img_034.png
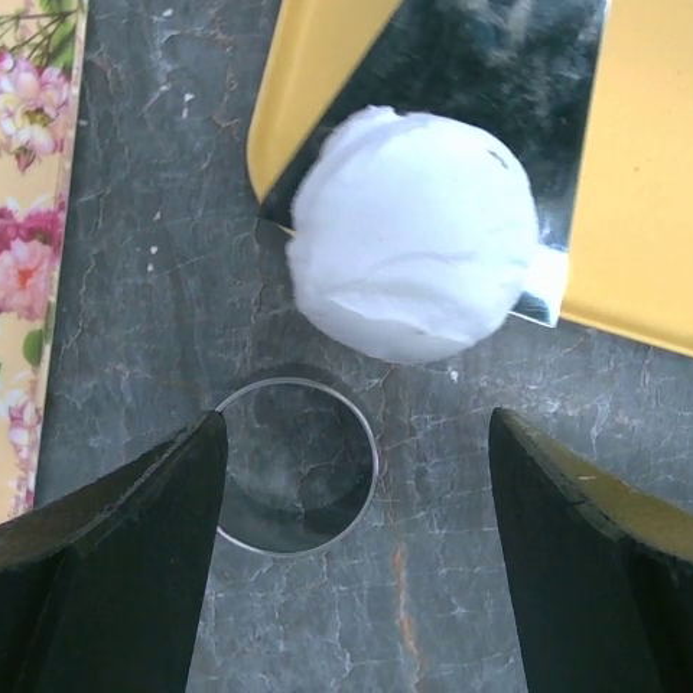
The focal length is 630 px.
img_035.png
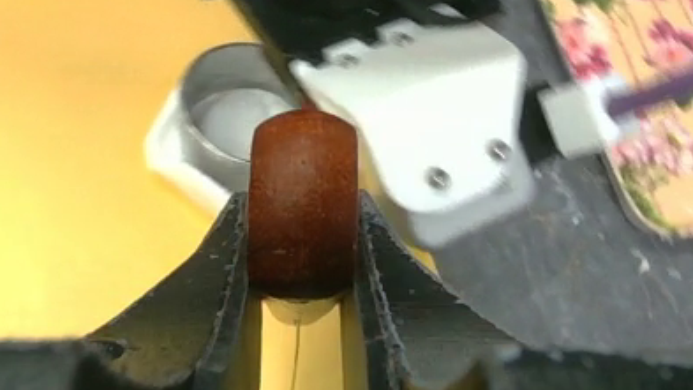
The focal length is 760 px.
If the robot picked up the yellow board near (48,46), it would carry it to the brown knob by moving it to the right in the frame.
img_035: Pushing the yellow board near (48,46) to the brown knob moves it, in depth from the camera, closer
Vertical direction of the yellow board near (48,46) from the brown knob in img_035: up
